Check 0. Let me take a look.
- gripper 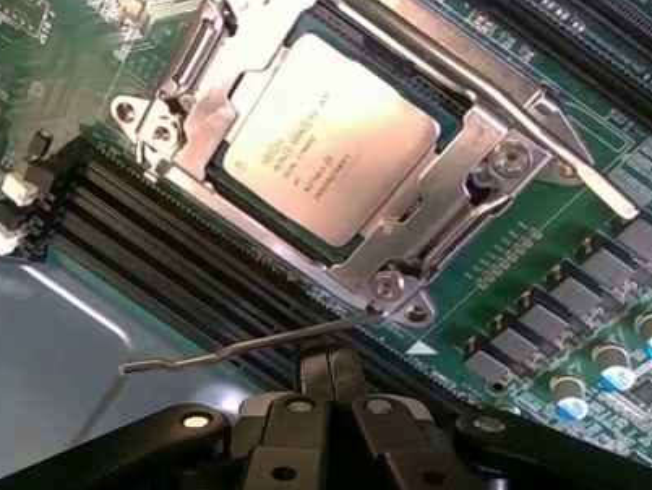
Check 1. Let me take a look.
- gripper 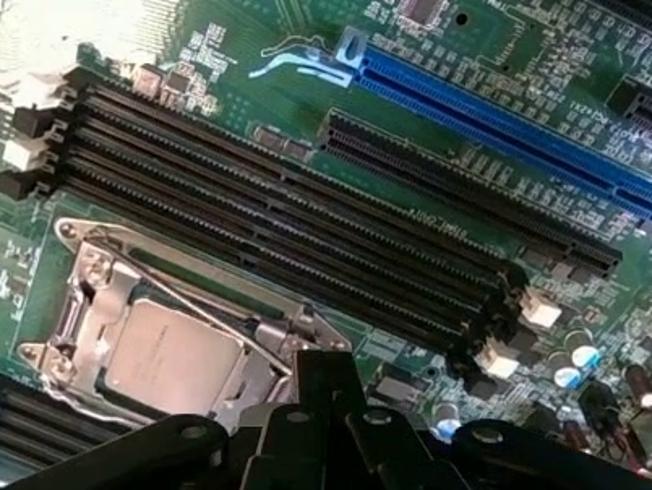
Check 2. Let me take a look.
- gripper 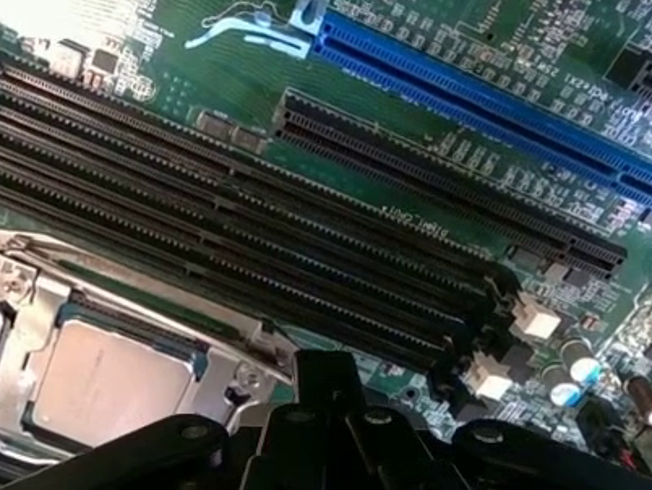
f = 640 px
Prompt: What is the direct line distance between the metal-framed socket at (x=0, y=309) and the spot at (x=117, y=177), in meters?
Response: 0.053

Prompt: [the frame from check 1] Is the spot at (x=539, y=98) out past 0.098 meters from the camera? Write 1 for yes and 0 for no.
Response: 1

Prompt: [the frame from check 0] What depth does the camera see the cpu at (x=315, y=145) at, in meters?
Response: 0.149

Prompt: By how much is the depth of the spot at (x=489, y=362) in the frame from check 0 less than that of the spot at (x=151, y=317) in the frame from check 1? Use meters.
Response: 0.027

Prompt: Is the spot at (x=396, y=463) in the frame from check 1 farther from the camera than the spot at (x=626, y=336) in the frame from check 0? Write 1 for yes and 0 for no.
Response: 0

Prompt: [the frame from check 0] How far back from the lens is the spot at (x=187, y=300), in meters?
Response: 0.191

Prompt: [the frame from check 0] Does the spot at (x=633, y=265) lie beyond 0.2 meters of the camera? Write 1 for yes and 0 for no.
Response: 0

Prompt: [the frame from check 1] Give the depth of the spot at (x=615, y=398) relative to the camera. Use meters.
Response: 0.208

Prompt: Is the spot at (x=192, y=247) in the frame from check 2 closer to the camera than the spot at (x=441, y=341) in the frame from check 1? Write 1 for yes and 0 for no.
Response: 1

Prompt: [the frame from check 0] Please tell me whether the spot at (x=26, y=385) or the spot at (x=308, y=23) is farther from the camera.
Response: spot at (x=26, y=385)

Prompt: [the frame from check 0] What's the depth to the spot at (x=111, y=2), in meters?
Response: 0.150

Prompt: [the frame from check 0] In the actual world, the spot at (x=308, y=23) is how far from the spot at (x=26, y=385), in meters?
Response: 0.122

